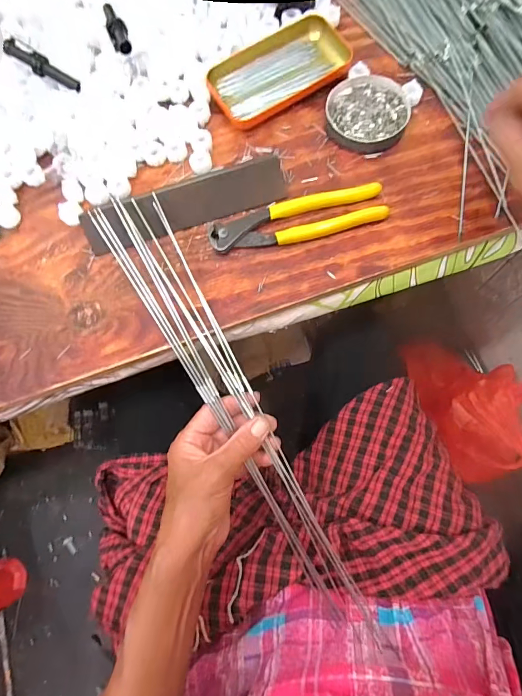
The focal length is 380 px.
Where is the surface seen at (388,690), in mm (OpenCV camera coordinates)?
(100, 268, 292)

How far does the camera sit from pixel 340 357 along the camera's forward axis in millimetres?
1100

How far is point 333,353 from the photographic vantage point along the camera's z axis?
1.103 metres

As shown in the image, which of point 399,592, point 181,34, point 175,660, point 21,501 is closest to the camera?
point 175,660

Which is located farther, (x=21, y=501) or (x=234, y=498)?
(x=21, y=501)

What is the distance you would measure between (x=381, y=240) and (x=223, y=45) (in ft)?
0.937

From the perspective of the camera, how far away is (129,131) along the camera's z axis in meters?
0.399

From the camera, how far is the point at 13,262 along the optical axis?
38.5 centimetres

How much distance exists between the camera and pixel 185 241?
37.5cm

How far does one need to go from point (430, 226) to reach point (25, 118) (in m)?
0.416

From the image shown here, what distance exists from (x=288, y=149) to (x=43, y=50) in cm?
28.8

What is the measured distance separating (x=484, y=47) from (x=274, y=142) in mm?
232

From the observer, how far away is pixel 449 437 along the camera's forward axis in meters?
0.783

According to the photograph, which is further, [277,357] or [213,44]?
[277,357]

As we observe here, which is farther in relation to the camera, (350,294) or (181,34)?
(181,34)

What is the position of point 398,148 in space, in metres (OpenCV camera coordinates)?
(0.138, -0.199, 0.382)

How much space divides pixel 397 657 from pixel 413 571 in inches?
2.93

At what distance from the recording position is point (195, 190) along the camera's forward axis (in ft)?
1.214

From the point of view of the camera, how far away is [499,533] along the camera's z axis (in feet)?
1.299

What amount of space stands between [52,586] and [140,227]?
104.4 cm

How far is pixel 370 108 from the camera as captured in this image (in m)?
0.388

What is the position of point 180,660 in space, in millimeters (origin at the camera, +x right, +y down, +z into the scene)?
(-62, 244, 295)

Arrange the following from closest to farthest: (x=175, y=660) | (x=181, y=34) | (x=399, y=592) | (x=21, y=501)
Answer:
(x=175, y=660), (x=399, y=592), (x=181, y=34), (x=21, y=501)
